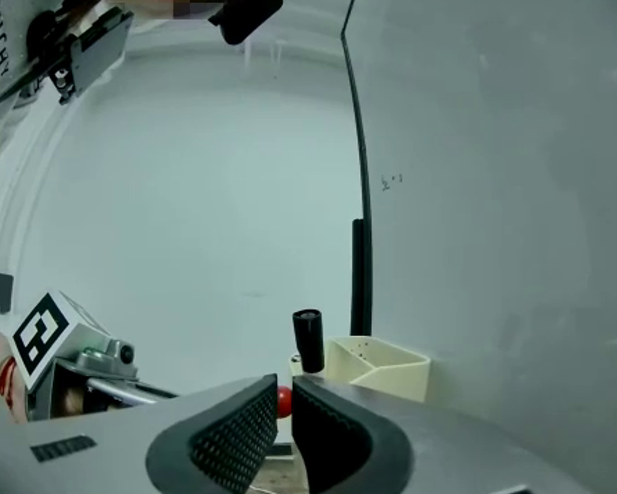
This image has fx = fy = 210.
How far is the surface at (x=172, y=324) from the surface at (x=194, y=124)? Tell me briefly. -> Straight line: 138.7 cm.
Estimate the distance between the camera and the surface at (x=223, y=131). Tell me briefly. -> Close to 131.0 cm.
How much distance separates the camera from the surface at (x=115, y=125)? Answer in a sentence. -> That's 111.4 cm.
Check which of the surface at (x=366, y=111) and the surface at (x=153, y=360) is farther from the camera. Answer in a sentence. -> The surface at (x=153, y=360) is further away.
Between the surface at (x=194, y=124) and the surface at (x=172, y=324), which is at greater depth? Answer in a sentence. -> The surface at (x=194, y=124) is further away.
